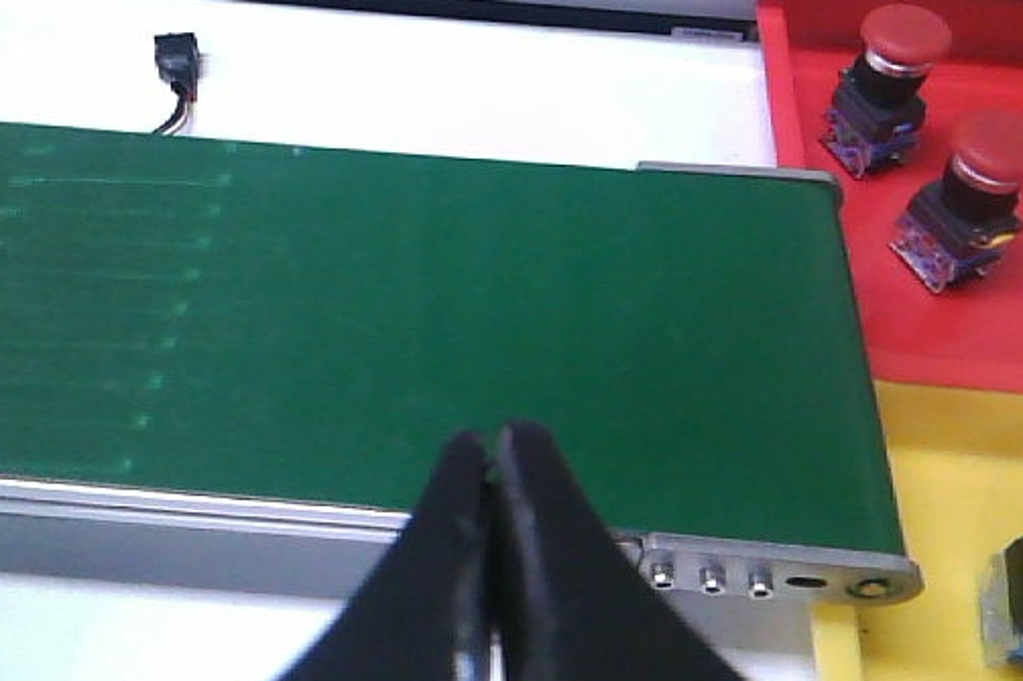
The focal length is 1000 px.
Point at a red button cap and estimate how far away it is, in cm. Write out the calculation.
Position in the image: (906, 33)
Endpoints: (863, 35), (950, 35)
Size in pixels = 950 - 863 = 87 px
Actual size ≈ 3.6 cm
Depth = focal length · actual size / size in pixels = 1000 · 3.6 / 87 = 41.4 cm
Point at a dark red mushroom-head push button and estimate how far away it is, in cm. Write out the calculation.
Position in the image: (877, 112)
Endpoints: (856, 174), (912, 7)
Size in pixels = √((912 - 856)² + (174 - 7)²) = 176 px
Actual size ≈ 8.0 cm
Depth = focal length · actual size / size in pixels = 1000 · 8.0 / 176 = 45.5 cm
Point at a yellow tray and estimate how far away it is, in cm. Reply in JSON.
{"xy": [987, 460], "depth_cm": 38.3}
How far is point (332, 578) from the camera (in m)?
0.33
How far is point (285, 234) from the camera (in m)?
0.36
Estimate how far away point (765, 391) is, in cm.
32.6
